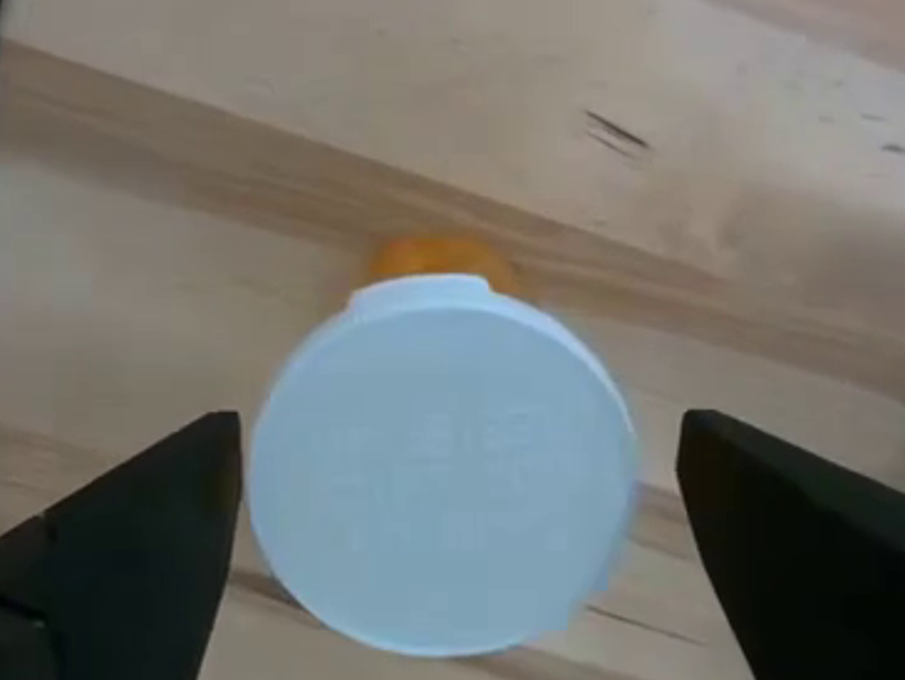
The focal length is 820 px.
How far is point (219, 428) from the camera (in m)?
0.099
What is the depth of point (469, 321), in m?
0.086
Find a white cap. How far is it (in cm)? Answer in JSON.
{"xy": [442, 467], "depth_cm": 8.9}
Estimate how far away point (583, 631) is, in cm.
16.4
